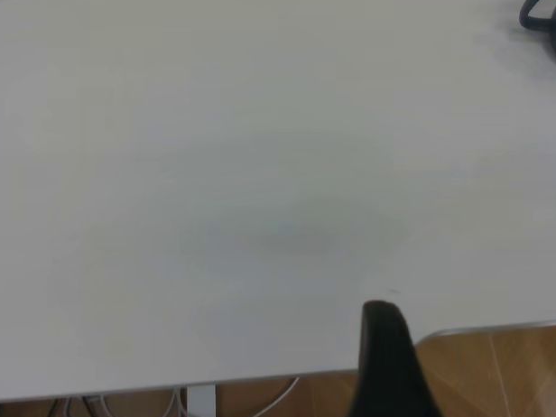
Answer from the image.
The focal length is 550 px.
In camera coordinates, the surface at (545, 44) has a depth of 0.575 metres.
Between the surface at (222, 217) and the surface at (159, 23), the one that lies farther from the camera is the surface at (159, 23).
The direct distance between the surface at (159, 23) and the surface at (89, 145) works out to 0.165 metres.
